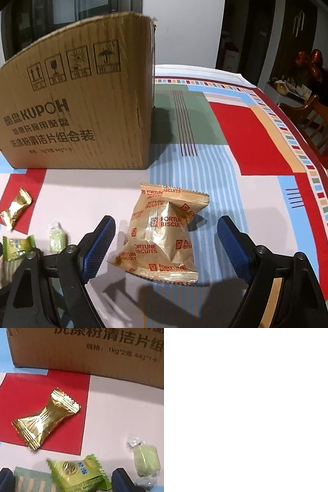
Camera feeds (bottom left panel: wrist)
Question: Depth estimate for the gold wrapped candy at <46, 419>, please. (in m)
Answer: 0.137 meters

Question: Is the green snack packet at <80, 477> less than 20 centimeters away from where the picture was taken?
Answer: yes

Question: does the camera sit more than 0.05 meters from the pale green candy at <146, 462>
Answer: yes

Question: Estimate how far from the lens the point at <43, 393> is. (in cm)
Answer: 16.6 centimeters

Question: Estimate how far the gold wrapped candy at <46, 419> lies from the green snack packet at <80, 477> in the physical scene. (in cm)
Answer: 5.8 centimeters

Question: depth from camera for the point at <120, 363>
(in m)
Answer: 0.166 meters

